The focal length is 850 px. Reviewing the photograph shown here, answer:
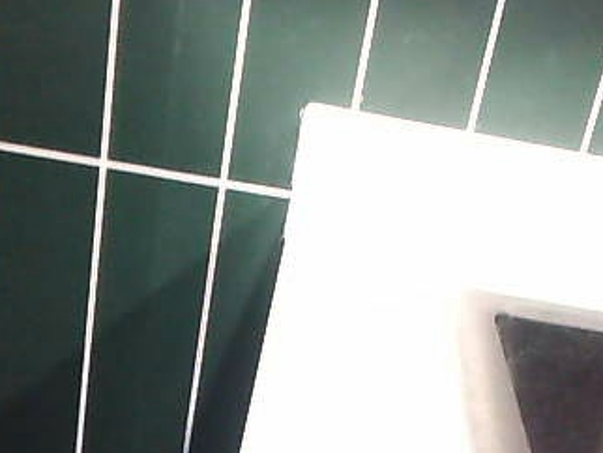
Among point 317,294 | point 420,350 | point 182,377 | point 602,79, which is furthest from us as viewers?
point 182,377

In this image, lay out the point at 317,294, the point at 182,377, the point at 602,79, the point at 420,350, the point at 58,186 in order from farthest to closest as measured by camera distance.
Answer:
the point at 182,377
the point at 58,186
the point at 602,79
the point at 317,294
the point at 420,350

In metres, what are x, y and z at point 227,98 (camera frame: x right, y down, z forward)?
(-0.046, -0.081, 0.541)

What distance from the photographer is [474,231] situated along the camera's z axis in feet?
1.75

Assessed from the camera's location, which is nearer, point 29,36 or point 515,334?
point 515,334

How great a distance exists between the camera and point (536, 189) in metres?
0.55

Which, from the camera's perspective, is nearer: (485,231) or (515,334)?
(515,334)

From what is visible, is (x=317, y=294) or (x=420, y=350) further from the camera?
(x=317, y=294)

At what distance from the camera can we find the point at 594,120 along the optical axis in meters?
0.53

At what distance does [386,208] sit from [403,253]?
56mm

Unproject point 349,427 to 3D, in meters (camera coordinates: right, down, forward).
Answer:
(0.019, 0.078, 0.331)

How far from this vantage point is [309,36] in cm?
52.2

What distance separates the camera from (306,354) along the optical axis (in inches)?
14.72

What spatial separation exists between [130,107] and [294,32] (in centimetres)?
11.5

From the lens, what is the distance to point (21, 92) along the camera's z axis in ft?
1.80

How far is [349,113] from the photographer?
1.771 feet

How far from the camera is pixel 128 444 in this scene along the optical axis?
654 millimetres

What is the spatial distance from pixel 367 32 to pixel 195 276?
8.05 inches

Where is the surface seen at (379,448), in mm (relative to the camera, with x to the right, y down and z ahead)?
(29, 84, 323)

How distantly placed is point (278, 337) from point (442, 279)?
0.404 feet

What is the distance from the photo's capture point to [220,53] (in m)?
0.53

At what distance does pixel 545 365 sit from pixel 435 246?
102 millimetres

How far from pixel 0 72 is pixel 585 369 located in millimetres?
390
